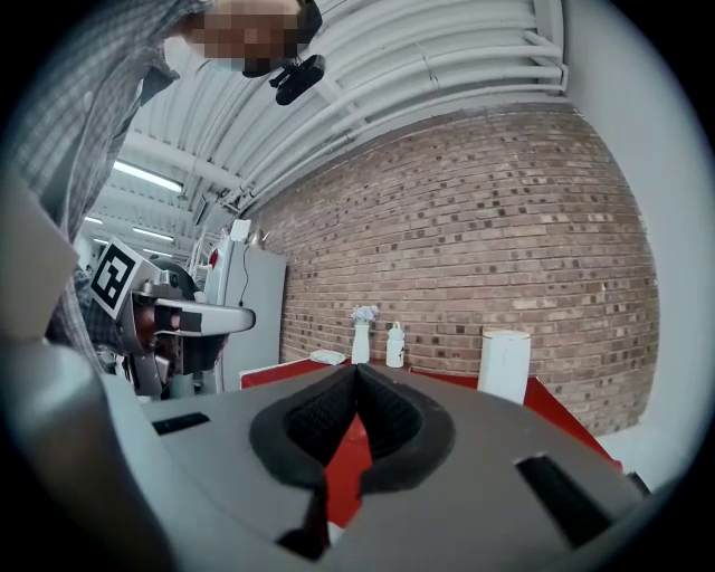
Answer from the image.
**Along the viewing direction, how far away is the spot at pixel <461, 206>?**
The camera is 80.3 cm from the spot at pixel <461, 206>.

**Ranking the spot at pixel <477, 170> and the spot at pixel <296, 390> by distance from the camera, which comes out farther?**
The spot at pixel <477, 170> is farther.

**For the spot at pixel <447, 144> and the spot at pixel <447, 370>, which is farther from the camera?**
the spot at pixel <447, 144>

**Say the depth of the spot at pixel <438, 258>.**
Its depth is about 84.5 cm.

